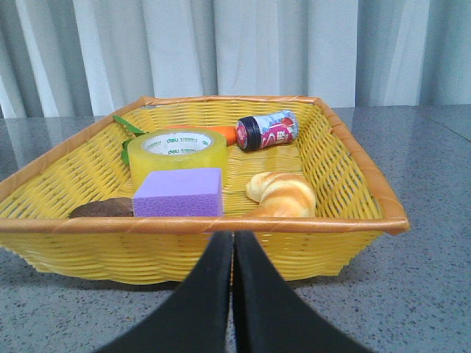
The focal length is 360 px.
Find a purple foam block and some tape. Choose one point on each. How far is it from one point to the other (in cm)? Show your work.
Purple foam block: pixel (179, 193), depth ~ 25.4 cm
Tape: pixel (177, 143), depth ~ 45.2 cm
Gap across the image ~ 5.8 cm
Depth gap = 45.2 - 25.4 = 19.8 cm
Distance = sqrt(gap across the image**2 + depth gap**2) = sqrt(5.8**2 + 19.8**2) = 20.6 cm
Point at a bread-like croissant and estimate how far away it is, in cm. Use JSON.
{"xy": [283, 194], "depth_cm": 30.4}
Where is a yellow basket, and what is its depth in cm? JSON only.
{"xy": [154, 249], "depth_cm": 22.9}
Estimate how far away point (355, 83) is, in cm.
74.6
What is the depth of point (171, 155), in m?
0.371
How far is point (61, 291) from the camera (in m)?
0.275
